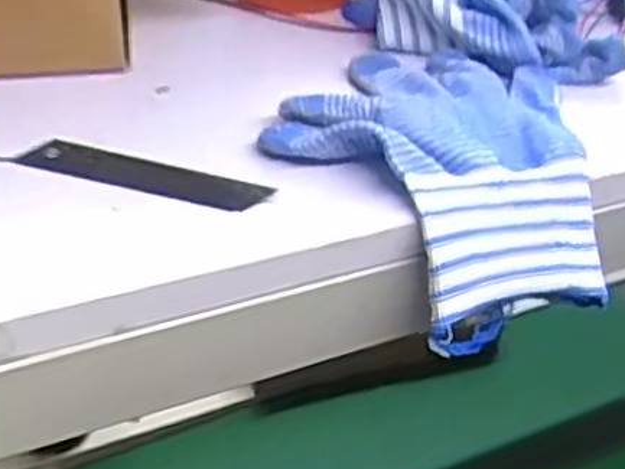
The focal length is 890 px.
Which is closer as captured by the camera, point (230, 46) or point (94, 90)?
point (94, 90)

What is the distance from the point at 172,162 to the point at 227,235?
56mm

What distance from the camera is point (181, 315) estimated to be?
0.302m

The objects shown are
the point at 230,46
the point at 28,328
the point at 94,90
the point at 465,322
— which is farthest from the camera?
the point at 230,46

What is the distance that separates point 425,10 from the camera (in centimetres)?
45.9

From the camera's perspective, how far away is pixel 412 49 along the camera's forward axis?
1.541 feet

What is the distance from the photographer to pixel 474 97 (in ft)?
1.332

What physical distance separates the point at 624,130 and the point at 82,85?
1.358ft

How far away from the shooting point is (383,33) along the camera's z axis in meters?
0.469

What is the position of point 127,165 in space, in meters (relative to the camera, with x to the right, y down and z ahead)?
(-0.073, -0.027, 0.352)

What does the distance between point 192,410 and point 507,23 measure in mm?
582

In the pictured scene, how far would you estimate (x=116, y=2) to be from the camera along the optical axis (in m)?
0.414

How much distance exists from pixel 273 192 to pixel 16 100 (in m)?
0.137

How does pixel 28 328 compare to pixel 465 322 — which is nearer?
pixel 28 328

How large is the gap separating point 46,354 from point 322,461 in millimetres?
561

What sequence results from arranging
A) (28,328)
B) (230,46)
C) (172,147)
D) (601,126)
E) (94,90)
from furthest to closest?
(601,126), (230,46), (94,90), (172,147), (28,328)

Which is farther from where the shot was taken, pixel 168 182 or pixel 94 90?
pixel 94 90

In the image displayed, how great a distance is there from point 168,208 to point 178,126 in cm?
7.1

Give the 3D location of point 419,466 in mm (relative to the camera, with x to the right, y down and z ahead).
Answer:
(92, 200, 760)

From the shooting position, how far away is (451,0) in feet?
1.497

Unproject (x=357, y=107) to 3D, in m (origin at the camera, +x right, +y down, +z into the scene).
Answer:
(0.019, -0.054, 0.378)

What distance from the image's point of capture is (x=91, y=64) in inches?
16.69

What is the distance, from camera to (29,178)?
1.116 ft
